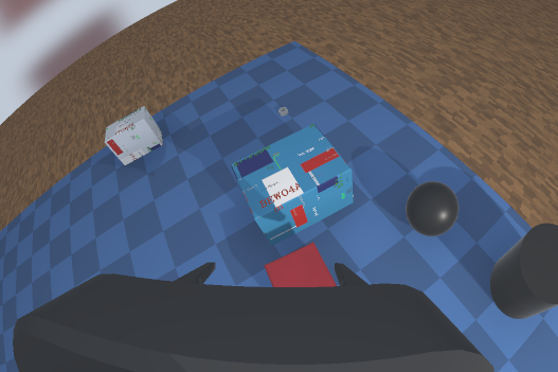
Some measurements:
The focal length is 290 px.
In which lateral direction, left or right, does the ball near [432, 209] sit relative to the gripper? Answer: Right, no doubt.
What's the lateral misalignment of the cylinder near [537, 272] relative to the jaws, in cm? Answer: Probably 16.6 centimeters right.
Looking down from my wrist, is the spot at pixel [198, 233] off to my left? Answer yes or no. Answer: Yes
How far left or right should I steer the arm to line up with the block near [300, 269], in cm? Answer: It's 1.5 centimeters right.
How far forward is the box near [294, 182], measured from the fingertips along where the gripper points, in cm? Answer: Around 5.2 centimeters forward.
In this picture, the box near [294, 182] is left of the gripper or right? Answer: I'm going with right.
